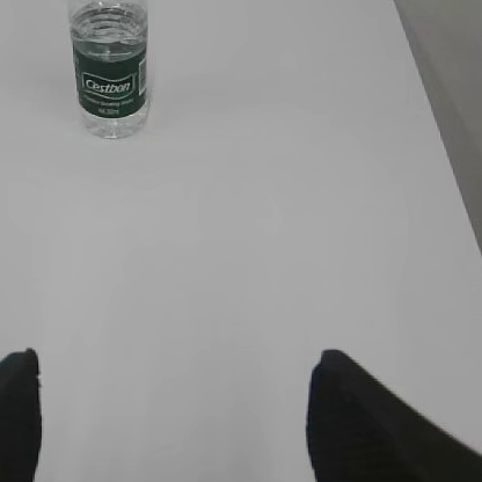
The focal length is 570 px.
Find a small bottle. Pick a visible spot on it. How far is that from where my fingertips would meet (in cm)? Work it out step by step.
Where the fingertips would meet: pixel (170, 371), depth ~ 12.1 cm
Small bottle: pixel (108, 23), depth ~ 41.5 cm
Ahead = object depth - fingertip depth = 41.5 - 12.1 = 29.4 cm
Right of the fingertips ~ -4.8 cm
Down from the fingertips ~ -19.1 cm
Total distance = sqrt(ahead**2 + right**2 + down**2) = sqrt(29.4**2 + (-4.8)**2 + (-19.1)**2) = 35.4 cm
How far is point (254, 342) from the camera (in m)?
0.376
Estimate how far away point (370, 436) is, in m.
0.088
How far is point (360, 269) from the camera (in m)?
0.416
